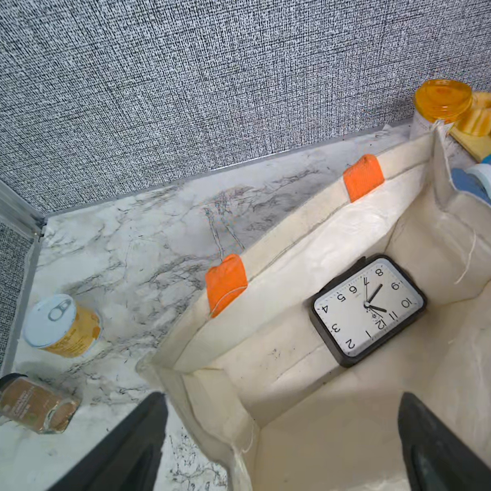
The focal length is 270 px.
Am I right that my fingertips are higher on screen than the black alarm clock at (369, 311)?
No.
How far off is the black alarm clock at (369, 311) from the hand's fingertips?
34.0 cm away.
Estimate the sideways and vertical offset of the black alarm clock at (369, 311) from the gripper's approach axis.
It's 13.8 cm to the right and 16.9 cm down.
